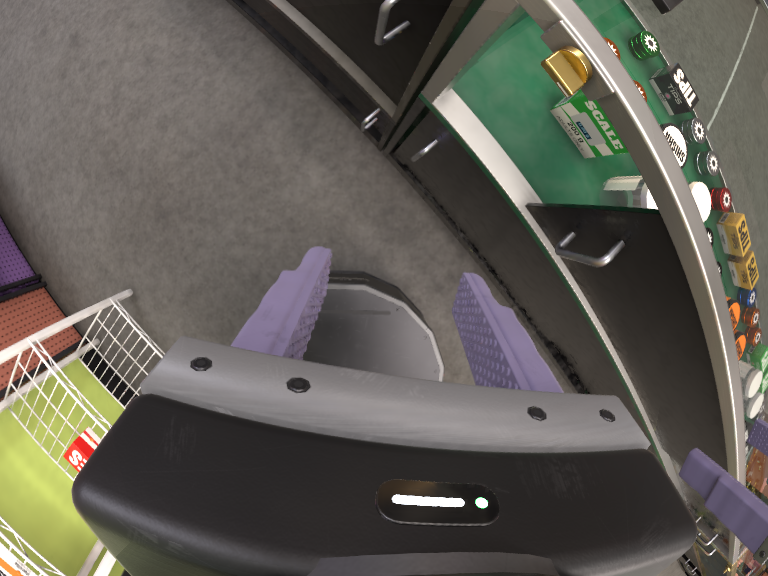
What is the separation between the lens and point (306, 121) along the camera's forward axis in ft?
3.436

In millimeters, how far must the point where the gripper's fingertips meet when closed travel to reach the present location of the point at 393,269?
997

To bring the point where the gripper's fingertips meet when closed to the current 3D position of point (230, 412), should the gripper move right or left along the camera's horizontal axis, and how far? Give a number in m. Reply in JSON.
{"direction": "left", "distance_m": 0.032}

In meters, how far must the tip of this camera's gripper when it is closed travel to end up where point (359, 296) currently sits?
0.750

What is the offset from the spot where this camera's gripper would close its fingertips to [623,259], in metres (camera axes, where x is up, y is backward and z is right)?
(0.030, -0.169, 0.271)

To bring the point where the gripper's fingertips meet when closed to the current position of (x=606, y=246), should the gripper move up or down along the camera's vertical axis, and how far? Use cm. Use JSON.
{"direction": "up", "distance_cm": 4.6}

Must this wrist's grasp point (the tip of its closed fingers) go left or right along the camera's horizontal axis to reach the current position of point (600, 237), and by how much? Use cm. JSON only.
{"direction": "right", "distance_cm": 24.9}

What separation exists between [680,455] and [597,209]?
2.243ft

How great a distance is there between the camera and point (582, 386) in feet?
4.006

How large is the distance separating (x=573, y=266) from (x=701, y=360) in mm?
248

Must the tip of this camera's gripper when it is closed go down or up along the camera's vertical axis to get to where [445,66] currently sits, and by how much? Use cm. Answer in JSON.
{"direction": "up", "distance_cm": 24.4}

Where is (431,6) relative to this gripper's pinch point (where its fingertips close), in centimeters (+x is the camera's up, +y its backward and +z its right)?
(29.4, -11.5, 4.5)

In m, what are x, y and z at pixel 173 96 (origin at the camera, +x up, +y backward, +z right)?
(0.654, -0.973, -0.719)

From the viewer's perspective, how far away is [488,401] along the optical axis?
72 millimetres

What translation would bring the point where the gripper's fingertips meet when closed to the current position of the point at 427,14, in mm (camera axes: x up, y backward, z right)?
(299, -134, 43)

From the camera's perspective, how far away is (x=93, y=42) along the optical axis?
2.826ft

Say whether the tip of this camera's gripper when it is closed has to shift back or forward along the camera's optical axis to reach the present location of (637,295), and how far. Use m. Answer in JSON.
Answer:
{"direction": "forward", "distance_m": 0.192}

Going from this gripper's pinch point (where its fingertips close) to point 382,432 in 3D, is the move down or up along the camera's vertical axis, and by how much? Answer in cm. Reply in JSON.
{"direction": "down", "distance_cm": 2.8}

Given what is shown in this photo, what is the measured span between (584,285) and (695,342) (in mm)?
229

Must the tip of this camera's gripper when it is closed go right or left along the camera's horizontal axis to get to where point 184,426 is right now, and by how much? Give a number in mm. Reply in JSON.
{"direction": "left", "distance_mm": 38}
